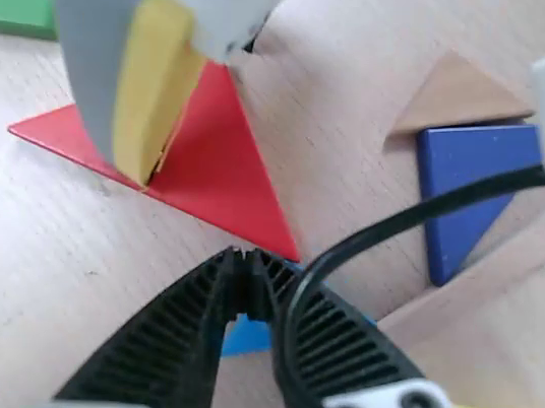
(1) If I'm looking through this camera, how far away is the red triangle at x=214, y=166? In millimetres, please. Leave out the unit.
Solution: 148
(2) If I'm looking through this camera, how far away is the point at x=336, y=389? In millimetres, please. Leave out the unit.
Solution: 82
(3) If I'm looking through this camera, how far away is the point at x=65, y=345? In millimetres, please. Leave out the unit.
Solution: 143
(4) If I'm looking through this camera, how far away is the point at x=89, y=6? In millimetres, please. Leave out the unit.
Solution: 76
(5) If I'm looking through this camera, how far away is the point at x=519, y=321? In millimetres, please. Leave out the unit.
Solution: 150
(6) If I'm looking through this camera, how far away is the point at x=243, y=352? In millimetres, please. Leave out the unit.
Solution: 145
